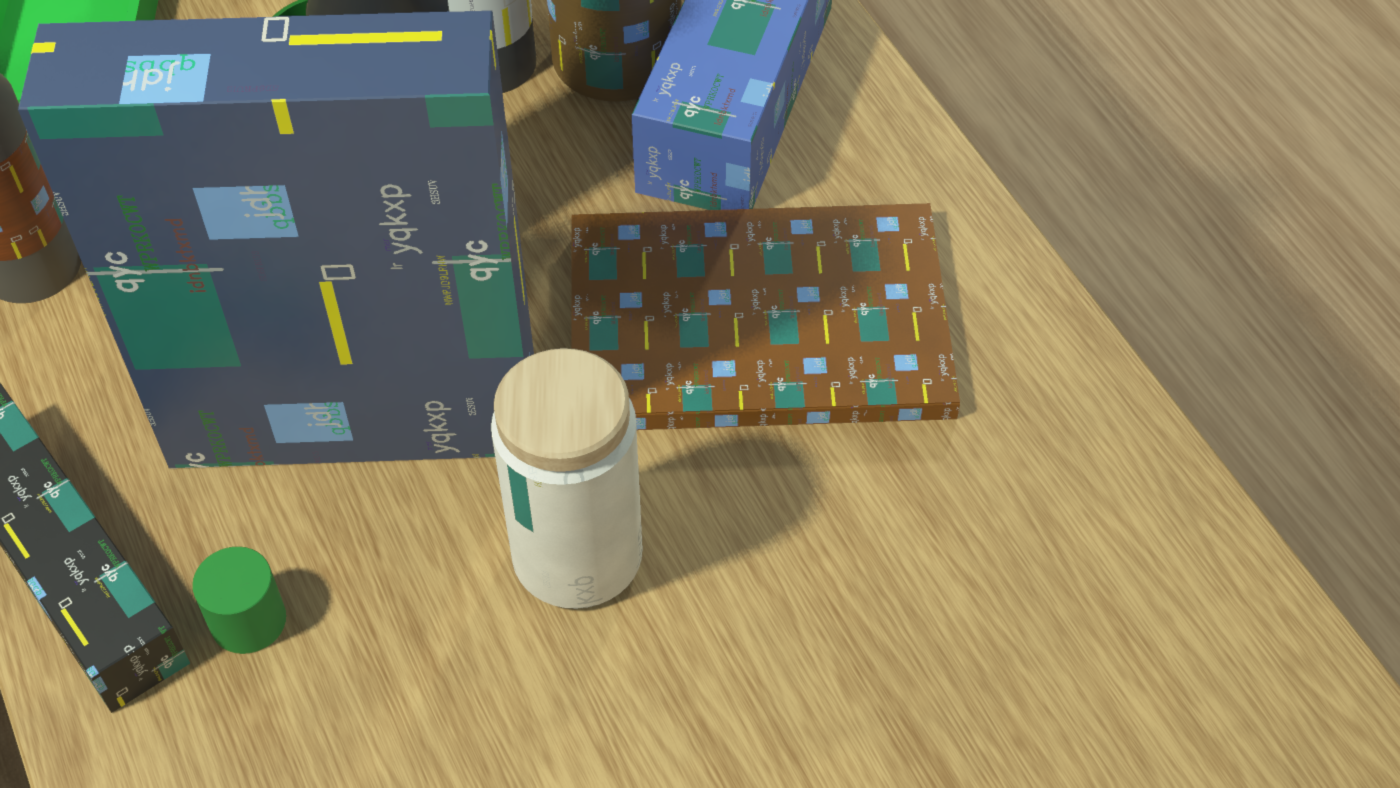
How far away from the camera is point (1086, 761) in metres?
0.954

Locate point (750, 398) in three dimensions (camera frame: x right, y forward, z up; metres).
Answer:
(0.029, 1.066, -0.003)

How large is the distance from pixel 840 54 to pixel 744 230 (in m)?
0.181

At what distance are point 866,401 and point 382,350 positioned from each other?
0.906 ft

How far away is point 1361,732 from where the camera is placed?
37.91 inches

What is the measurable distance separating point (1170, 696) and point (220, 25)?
0.579m

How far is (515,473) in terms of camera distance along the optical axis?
35.67 inches

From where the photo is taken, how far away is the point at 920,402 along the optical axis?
1.064 metres

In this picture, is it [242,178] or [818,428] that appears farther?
[818,428]

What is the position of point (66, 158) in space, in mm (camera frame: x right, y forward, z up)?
(-287, 849, 107)

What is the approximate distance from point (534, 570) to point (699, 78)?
13.24 inches

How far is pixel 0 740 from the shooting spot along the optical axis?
1.655 metres

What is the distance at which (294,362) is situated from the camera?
0.981 m

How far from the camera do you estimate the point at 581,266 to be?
112.3 cm

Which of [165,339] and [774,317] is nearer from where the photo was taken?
[165,339]

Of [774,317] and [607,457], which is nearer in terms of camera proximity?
[607,457]

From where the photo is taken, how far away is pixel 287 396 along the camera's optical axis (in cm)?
100.5
